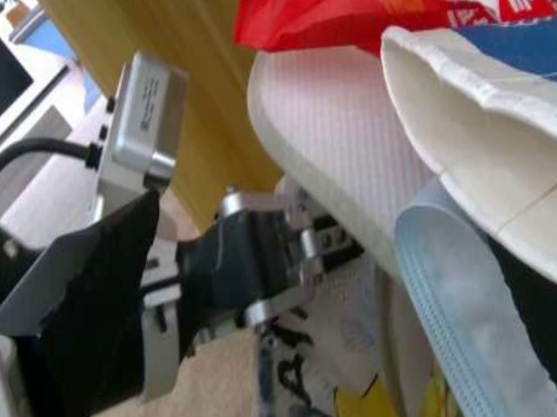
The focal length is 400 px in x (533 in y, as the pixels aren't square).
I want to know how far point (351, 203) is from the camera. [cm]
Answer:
It's about 18.1cm away.
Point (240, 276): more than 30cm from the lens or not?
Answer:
No.
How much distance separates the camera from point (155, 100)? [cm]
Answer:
Depth: 16.6cm.
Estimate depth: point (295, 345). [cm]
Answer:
It's about 19.1cm away.
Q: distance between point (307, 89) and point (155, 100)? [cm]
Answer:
About 7.8cm, straight-line.
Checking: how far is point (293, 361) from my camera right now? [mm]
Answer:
Around 187mm.
